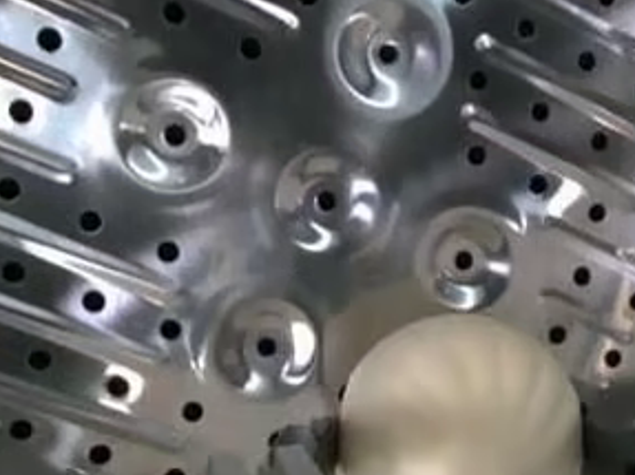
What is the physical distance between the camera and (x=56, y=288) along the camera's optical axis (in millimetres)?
236

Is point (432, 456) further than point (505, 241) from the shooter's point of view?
No

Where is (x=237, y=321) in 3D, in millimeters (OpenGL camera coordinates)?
(-25, -28, -241)

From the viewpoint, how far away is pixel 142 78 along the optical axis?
9.14 inches

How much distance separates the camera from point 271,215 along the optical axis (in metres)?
0.24

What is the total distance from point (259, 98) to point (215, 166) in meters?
0.03

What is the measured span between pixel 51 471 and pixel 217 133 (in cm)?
11.9

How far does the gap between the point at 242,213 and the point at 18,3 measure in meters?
0.09

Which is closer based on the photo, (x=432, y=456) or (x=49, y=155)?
(x=432, y=456)

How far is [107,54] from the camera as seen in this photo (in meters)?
0.23

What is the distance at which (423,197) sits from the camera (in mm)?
243

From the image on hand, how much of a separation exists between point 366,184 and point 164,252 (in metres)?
0.07

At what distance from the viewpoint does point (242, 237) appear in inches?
9.42

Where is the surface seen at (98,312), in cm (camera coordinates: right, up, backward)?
(-6.7, -2.4, -23.8)

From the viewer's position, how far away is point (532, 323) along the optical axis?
252 mm

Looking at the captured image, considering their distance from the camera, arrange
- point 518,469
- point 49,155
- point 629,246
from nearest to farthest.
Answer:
1. point 518,469
2. point 49,155
3. point 629,246

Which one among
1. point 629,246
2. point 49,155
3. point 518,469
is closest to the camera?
point 518,469

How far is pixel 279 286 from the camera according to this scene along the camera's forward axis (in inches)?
9.52

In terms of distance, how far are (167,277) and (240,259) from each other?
0.02 metres

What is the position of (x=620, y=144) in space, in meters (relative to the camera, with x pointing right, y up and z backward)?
(0.109, 0.034, -0.249)

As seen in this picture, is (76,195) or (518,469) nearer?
(518,469)

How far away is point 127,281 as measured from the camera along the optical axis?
0.780 feet
